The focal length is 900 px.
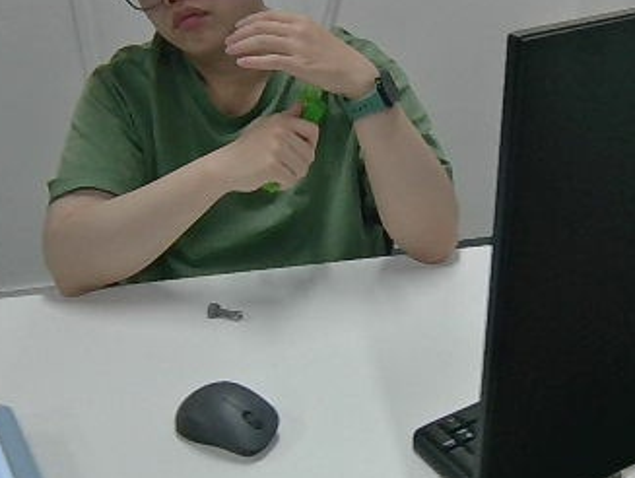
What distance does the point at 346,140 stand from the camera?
1219 millimetres

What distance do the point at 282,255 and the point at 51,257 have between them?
0.29m

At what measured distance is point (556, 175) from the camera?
17.46 inches

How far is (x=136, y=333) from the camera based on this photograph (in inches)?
41.66

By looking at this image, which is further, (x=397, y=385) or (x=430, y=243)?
(x=430, y=243)

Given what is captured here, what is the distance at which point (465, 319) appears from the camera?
1.02 m

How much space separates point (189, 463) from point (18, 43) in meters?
1.64

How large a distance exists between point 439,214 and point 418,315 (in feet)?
0.46

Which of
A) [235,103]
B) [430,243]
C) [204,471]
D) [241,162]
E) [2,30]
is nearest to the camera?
[204,471]

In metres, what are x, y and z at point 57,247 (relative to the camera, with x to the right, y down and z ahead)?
(-0.307, 0.010, 1.124)

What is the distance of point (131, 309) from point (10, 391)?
0.573 ft

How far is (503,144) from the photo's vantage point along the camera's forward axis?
429 millimetres

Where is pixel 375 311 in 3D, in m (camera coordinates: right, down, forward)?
(0.069, 0.086, 1.056)

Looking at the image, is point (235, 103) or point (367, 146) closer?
point (367, 146)

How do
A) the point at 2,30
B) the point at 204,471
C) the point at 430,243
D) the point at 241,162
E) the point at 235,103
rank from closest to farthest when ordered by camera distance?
the point at 204,471
the point at 241,162
the point at 430,243
the point at 235,103
the point at 2,30

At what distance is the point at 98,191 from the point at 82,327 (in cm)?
18.4

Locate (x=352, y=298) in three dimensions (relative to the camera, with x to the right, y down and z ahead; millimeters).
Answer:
(43, 72, 1088)

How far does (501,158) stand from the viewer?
0.43 meters

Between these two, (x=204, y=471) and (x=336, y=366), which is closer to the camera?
(x=204, y=471)

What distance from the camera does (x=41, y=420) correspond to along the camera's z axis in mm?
928

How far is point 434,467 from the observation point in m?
0.80

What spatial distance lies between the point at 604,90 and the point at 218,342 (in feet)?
2.20

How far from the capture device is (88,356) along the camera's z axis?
1.02 metres
